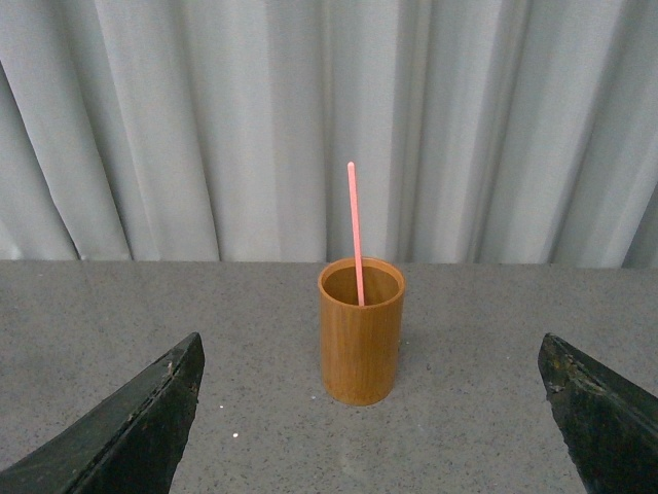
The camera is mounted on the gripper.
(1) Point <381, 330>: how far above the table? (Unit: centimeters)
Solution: 10.0
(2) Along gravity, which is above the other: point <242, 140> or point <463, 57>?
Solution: point <463, 57>
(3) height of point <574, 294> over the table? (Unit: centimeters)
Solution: 0.0
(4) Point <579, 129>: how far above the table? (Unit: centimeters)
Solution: 21.1
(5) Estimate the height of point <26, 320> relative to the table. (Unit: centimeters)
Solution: 0.0
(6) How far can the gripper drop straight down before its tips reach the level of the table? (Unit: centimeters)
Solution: 27.9
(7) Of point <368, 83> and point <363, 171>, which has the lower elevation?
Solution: point <363, 171>
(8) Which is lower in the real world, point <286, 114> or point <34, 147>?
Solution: point <34, 147>
